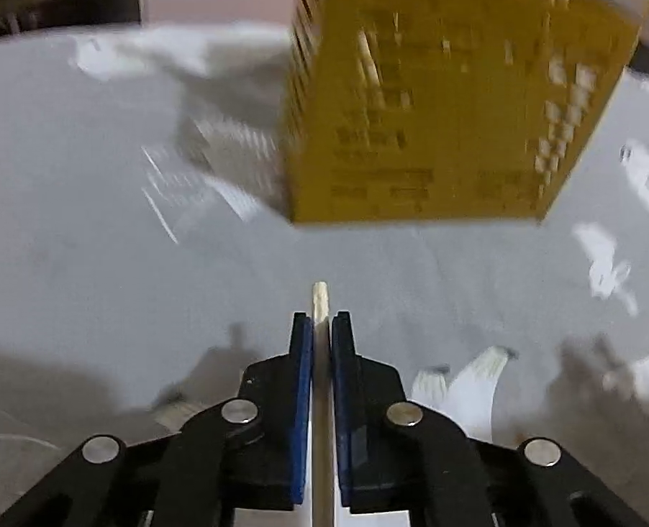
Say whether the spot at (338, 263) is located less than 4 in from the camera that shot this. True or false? False.
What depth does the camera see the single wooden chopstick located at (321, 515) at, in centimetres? Around 10.4 cm.
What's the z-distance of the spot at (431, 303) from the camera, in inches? Around 7.8 in.
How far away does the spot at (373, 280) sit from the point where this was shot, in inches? Close to 8.0 in.
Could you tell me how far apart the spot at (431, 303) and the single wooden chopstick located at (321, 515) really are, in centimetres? I'd say 11.7 cm.
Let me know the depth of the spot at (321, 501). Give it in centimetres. Depth: 10.7 cm.
